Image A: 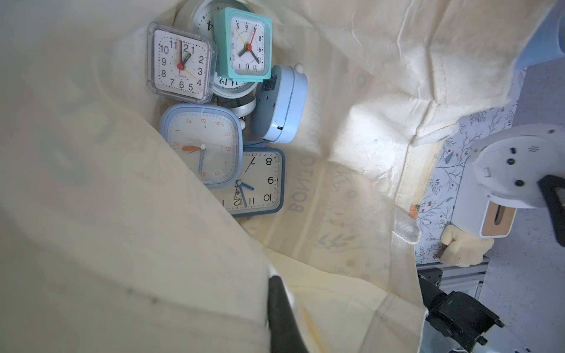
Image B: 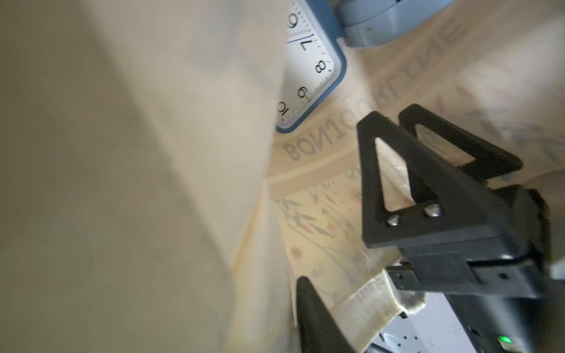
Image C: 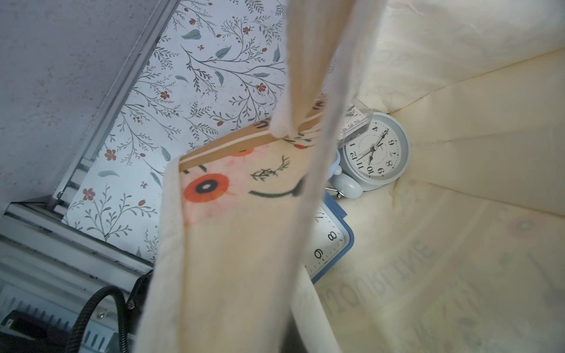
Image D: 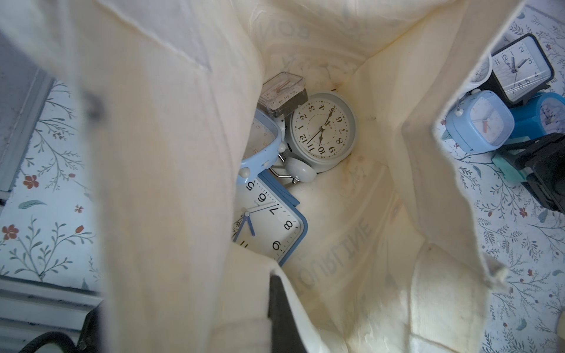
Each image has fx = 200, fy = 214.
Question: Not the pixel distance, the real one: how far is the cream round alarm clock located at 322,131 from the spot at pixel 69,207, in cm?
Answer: 36.0 cm

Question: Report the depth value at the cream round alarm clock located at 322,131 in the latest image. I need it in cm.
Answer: 26.2 cm

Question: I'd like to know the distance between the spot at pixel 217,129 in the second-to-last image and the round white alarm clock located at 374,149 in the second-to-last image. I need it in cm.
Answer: 24.5 cm

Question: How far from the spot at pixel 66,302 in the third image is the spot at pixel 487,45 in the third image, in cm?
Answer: 55.8 cm

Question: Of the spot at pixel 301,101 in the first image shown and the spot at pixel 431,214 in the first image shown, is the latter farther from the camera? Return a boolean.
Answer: True

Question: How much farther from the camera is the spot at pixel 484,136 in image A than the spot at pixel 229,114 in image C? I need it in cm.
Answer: 13.2 cm

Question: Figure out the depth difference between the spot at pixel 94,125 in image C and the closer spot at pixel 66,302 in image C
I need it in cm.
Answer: 6.0 cm

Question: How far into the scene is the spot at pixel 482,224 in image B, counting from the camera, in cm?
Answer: 8.4 cm

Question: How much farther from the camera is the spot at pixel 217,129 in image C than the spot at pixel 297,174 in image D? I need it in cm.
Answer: 6.3 cm

